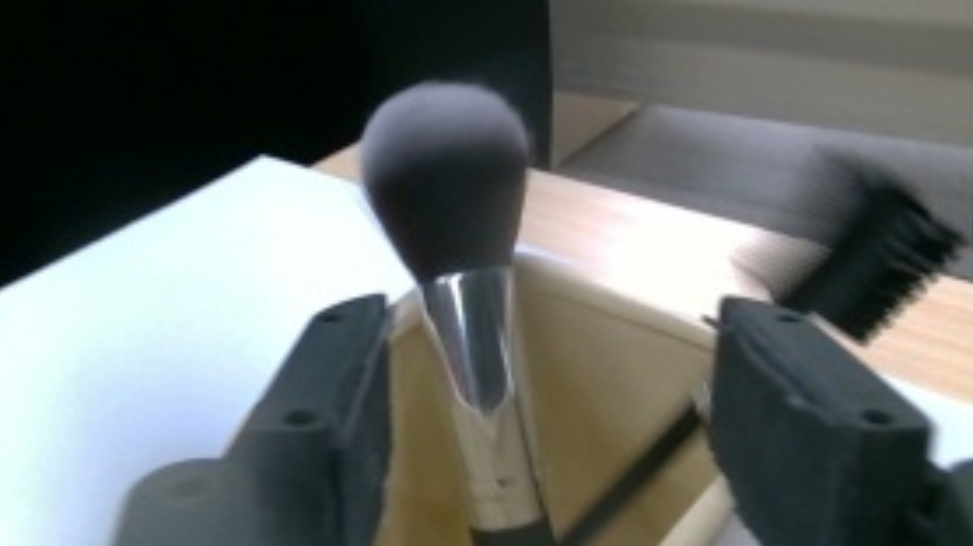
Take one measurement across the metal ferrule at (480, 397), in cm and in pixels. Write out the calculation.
Physical size ~ 4.0 cm
Endpoints: (464, 275), (498, 525)
Apparent size = sqrt((498 - 464)**2 + (525 - 275)**2) = 252 px
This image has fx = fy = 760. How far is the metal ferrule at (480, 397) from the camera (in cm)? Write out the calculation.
Distance = focal length * physical size / apparent size = 760 * 4.0 / 252 = 12.1 cm
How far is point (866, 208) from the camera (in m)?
0.113
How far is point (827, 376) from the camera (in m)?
0.077
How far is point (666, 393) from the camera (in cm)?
15.4
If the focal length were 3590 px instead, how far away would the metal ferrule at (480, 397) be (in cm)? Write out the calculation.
Distance = focal length * physical size / apparent size = 3590 * 4.0 / 252 = 57.0 cm
